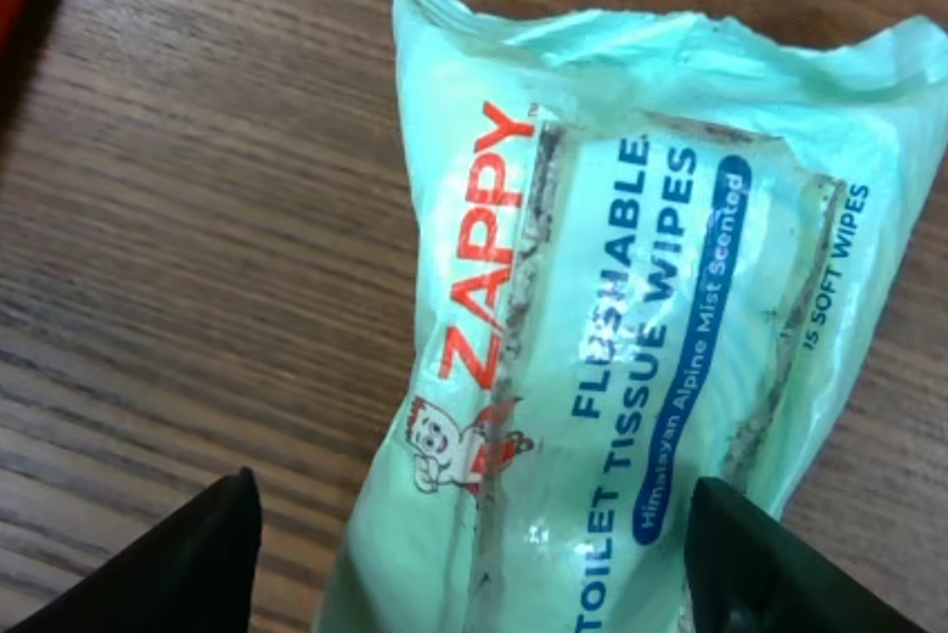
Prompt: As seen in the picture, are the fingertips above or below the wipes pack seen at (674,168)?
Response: below

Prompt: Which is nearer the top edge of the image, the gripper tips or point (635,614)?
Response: the gripper tips

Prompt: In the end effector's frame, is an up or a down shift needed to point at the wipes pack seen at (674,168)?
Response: up

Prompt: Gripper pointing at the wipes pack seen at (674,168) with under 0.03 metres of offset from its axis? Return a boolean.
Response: false

